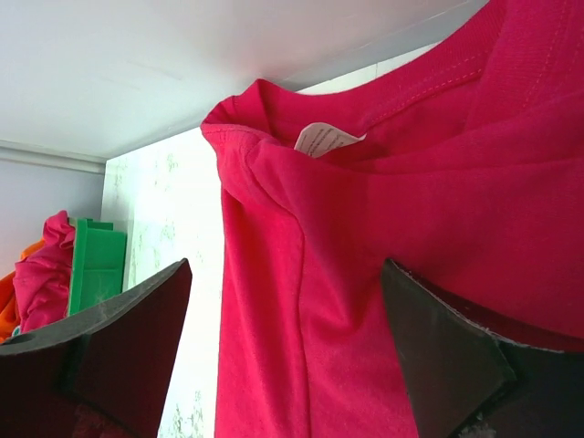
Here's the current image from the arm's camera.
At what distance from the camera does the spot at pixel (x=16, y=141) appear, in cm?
~54.8 centimetres

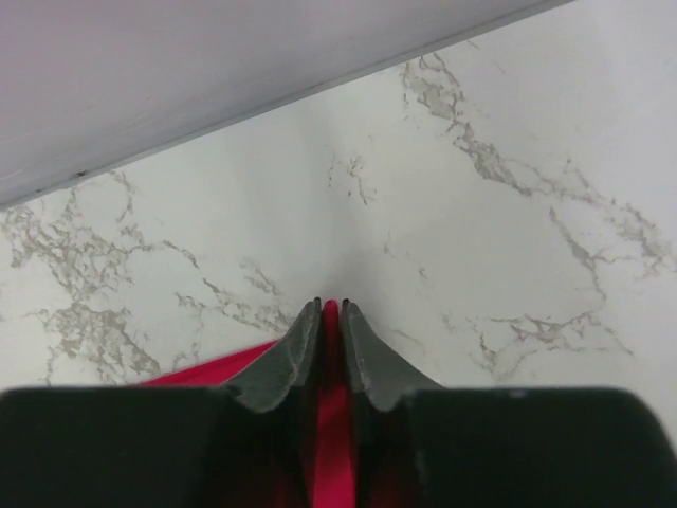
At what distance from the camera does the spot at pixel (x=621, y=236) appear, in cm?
~15.1 centimetres

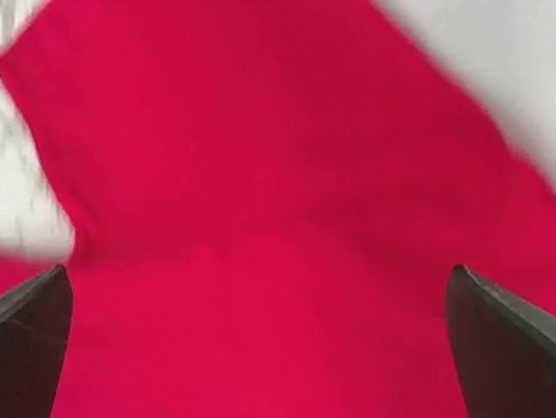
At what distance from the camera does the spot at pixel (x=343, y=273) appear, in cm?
~29.3 centimetres

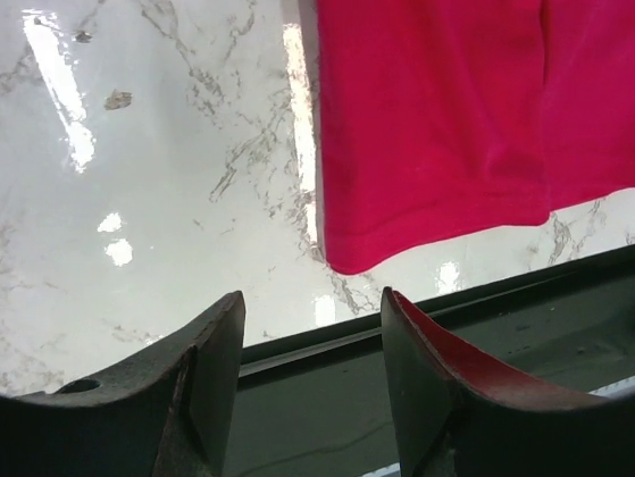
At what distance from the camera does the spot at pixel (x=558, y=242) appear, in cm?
~28.9 centimetres

